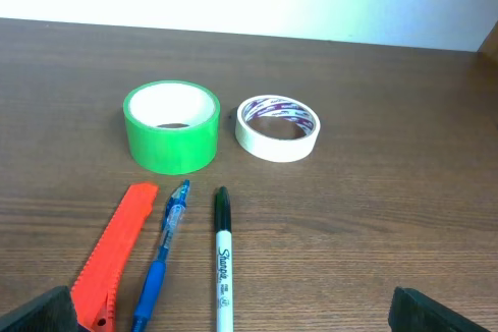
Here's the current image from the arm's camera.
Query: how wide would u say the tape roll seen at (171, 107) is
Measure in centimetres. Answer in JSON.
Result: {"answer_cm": 8.2}
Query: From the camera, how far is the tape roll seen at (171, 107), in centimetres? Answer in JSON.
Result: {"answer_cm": 35.8}
